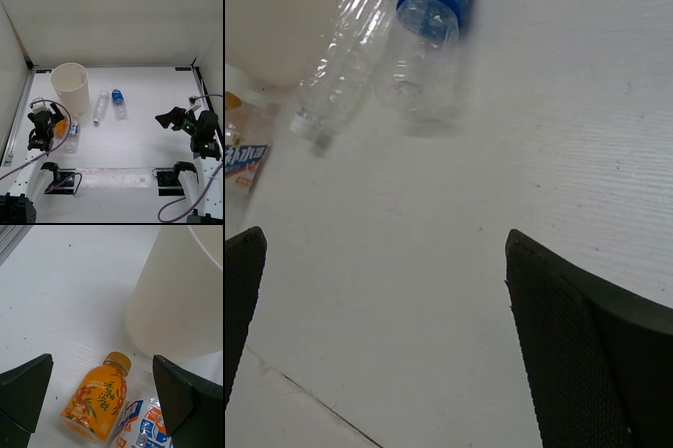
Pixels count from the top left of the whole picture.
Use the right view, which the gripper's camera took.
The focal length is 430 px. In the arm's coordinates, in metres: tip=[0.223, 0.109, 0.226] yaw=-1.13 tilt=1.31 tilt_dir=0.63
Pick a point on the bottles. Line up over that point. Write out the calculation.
Bottles: pixel (431, 23)
Where the gripper would land: (561, 298)
Gap right in the image ≈ -0.085 m
Gap up in the image ≈ 0.266 m
Image right, in the arm's axes = (cos(yaw), sin(yaw)) = (cos(-1.13), sin(-1.13)) = (0.427, -0.904)
Image up, in the arm's axes = (-sin(yaw), cos(yaw)) = (0.904, 0.427)
Move = gap right × image right + gap up × image up = -0.085 × (0.427, -0.904) + 0.266 × (0.904, 0.427) = (0.204, 0.190) m
Target = tip + move = (0.223, 0.109) + (0.204, 0.190) = (0.427, 0.299) m
Distance to move = √(0.204² + 0.190²) = 0.279 m
Already lined up (within 0.02 m)? 0.279 ≥ 0.02, so no
